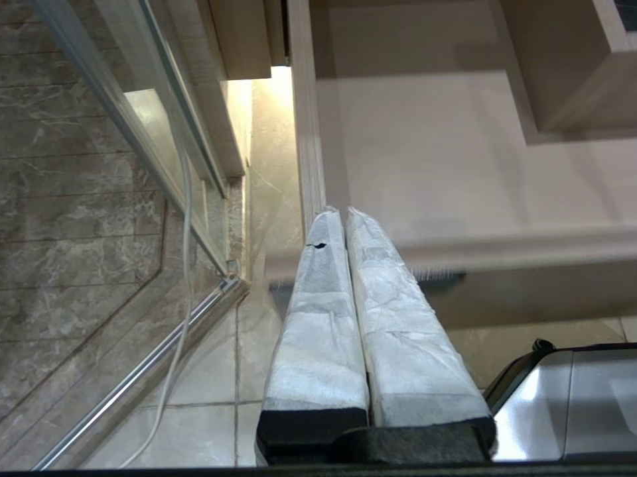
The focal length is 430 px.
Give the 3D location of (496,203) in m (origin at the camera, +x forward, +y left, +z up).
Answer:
(0.432, -0.174, 0.034)

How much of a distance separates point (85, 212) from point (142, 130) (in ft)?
1.446

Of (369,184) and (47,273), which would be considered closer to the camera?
(369,184)

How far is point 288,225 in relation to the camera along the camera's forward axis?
28.59 inches

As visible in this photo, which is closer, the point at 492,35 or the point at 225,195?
the point at 492,35

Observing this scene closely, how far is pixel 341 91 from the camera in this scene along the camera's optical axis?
485 millimetres

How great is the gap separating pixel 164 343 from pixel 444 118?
1.538 feet

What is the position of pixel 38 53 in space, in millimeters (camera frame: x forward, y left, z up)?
(813, 543, 359)

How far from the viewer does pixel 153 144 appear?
360 mm

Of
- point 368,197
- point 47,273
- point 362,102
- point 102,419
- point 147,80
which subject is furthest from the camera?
point 47,273

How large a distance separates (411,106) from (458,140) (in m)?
0.064

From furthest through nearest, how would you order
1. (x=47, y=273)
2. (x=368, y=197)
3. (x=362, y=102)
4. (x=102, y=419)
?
(x=47, y=273), (x=102, y=419), (x=362, y=102), (x=368, y=197)

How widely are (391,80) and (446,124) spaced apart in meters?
0.082

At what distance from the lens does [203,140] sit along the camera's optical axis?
1.782 feet

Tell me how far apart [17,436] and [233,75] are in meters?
0.568

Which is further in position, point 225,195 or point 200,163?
point 225,195

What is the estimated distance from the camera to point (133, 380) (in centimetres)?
57.4

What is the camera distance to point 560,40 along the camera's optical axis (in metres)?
0.414

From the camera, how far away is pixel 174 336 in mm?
601

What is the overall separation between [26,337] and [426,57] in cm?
66.3

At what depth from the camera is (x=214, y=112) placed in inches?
21.67

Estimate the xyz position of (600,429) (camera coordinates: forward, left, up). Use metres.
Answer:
(0.387, -0.251, -0.171)

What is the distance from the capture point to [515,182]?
17.32 inches
